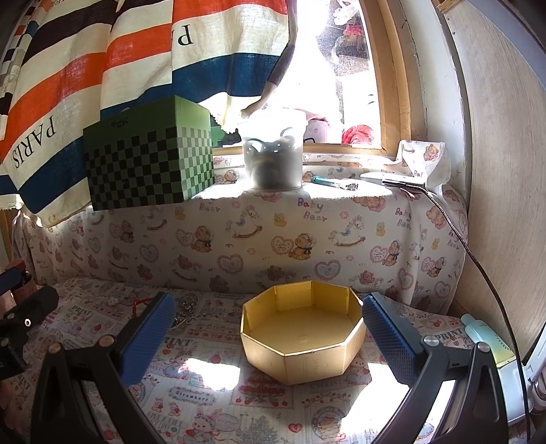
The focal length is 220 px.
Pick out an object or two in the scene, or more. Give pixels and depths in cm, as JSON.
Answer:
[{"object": "gold octagonal box", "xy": [302, 334], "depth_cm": 21.4}]

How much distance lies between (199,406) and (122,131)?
1.034 feet

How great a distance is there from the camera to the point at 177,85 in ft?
0.812

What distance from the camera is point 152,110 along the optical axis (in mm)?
210

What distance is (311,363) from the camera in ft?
0.477

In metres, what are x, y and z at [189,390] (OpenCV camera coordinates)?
(-0.075, 0.150, 0.144)

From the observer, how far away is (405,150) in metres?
0.330

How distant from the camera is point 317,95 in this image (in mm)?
429

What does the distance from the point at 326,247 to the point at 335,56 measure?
1.460 feet

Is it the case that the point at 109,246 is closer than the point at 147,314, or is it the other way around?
the point at 147,314

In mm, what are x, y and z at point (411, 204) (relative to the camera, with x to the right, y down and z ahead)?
(180, -24, 245)

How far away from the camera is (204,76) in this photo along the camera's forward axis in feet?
0.859

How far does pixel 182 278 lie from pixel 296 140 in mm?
256

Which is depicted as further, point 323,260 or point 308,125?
point 308,125

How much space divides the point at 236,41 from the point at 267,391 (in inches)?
15.71

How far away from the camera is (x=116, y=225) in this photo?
284 mm

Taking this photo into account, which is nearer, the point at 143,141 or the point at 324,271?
the point at 143,141

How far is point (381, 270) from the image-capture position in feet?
0.912
